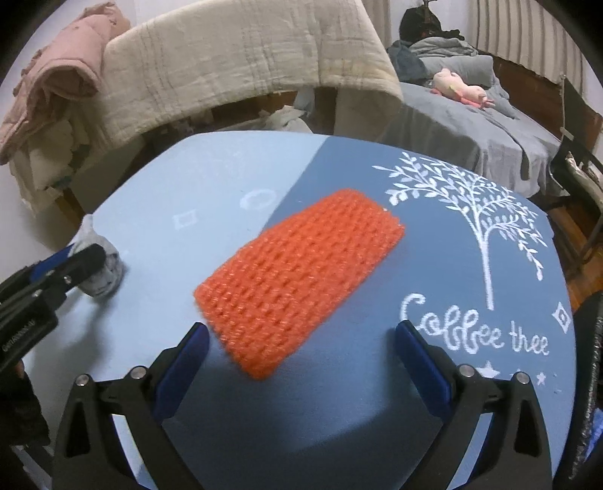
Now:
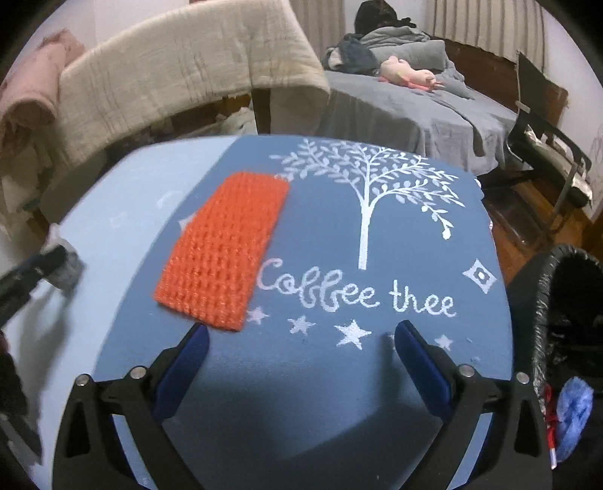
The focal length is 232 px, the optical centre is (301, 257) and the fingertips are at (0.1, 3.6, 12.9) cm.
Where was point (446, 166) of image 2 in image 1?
[523, 199]
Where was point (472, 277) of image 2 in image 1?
[557, 318]
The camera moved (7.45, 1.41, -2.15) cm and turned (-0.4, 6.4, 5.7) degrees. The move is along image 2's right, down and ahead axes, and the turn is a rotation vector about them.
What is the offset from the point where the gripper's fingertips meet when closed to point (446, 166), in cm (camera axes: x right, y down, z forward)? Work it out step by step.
Same point in image 1: (523, 199)
Lens distortion: too large to triangulate
Depth ≈ 23.1 cm
Right of the camera ≈ 17.9 cm
Down from the camera ≈ -11.3 cm
Offset = (right, down, depth) - fingertips = (17.9, -11.3, 23.1) - (0.1, 3.6, 12.9) = (17.8, -14.9, 10.2) cm
Is that point where the fingertips would close? no
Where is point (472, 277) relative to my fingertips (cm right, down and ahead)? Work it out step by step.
Same point in image 1: (557, 318)
Lens distortion: too large to triangulate
Depth ≈ 13.7 cm
Right of the camera ≈ 12.6 cm
Down from the camera ≈ 1.5 cm
Offset = (right, down, depth) - fingertips = (12.6, 1.5, 13.7) - (0.1, 3.6, 12.9) = (12.5, -2.1, 0.8) cm
Is that point where the fingertips would close? no
